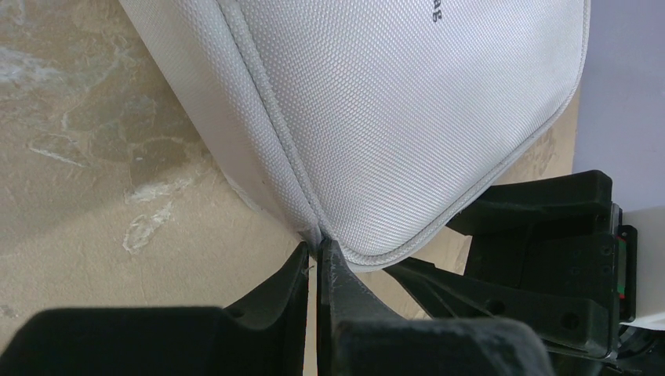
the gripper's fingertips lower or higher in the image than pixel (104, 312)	higher
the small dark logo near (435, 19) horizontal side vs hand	right
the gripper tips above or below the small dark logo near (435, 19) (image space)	below
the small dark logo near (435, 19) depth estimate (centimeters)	14
